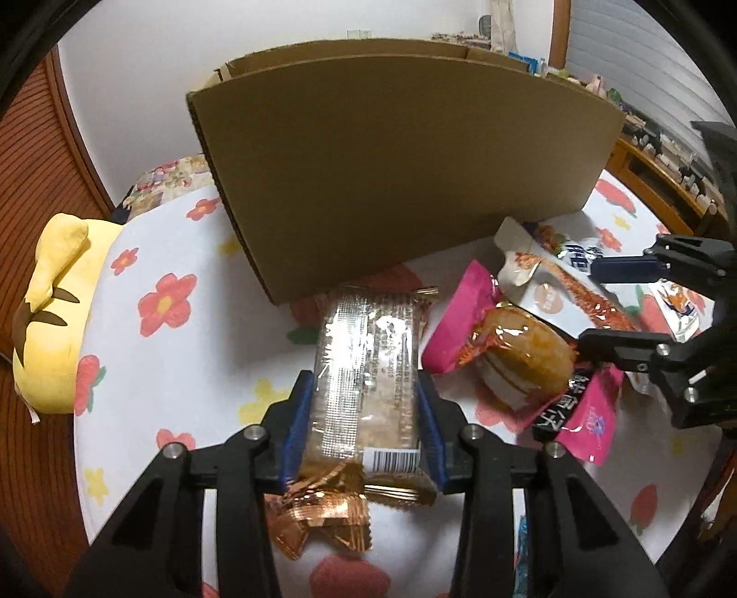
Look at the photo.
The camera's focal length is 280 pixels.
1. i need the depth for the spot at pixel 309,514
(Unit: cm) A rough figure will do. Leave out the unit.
8
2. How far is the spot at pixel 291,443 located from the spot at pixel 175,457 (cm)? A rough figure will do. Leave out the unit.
4
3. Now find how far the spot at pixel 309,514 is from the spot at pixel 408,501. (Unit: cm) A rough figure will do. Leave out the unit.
4
